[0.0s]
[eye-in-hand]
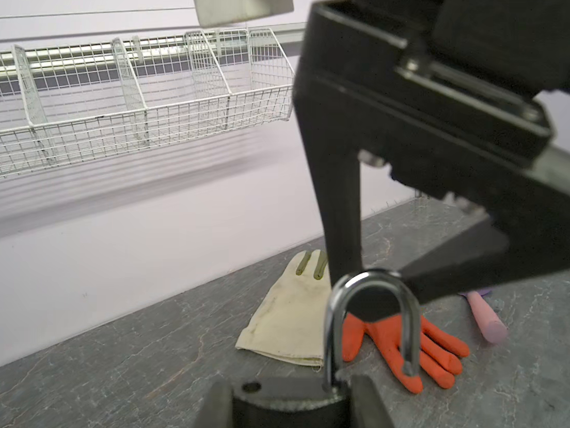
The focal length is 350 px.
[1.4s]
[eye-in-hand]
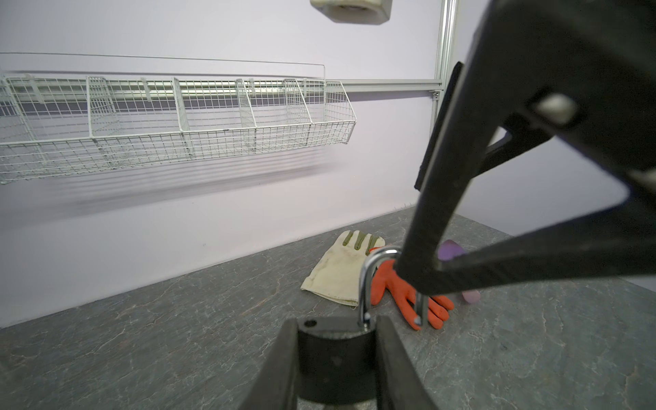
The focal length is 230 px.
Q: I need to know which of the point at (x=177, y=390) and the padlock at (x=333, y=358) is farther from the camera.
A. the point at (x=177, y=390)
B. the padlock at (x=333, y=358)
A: A.
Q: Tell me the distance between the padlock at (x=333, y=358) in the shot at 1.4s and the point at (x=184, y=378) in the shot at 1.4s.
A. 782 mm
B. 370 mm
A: B.
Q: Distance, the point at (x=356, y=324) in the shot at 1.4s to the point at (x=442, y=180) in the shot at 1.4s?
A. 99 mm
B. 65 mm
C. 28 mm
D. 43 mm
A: B.
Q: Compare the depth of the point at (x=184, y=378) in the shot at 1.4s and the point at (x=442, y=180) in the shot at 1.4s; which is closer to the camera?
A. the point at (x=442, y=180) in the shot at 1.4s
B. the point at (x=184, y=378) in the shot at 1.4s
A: A.
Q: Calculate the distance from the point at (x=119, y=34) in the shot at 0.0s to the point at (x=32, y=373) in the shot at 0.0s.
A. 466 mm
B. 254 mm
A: A.
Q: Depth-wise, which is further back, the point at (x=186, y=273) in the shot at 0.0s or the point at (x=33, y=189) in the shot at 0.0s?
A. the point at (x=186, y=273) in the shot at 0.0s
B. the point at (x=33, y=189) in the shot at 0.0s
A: A.
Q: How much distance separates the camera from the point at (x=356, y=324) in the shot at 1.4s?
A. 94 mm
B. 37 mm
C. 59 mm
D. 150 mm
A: A.
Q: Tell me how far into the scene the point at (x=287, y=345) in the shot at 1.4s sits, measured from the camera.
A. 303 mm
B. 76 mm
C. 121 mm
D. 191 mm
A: B.
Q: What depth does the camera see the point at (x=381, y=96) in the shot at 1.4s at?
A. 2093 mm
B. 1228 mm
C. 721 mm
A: C.
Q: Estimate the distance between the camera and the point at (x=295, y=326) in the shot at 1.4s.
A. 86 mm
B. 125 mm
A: A.
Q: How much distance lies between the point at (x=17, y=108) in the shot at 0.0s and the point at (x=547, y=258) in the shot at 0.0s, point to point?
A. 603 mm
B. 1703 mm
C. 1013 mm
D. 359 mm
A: A.
